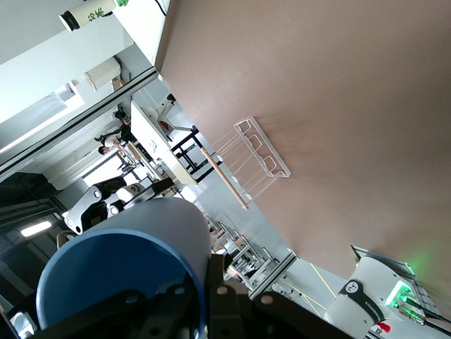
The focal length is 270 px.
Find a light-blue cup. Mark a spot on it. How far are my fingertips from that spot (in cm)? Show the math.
Where the fingertips would meet: at (209, 270), depth: about 16.4 cm
Light-blue cup: at (144, 248), depth: about 20.3 cm
Ahead = object depth - fingertip depth = 20.3 - 16.4 = 3.9 cm
Right of the fingertips: about -5.1 cm
Down from the fingertips: about -0.1 cm
Total distance = sqrt(ahead^2 + right^2 + down^2) = sqrt(3.9^2 + (-5.1)^2 + (-0.1)^2) = 6.4 cm
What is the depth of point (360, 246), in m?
0.86
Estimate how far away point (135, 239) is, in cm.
20.0
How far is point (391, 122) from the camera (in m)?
0.47
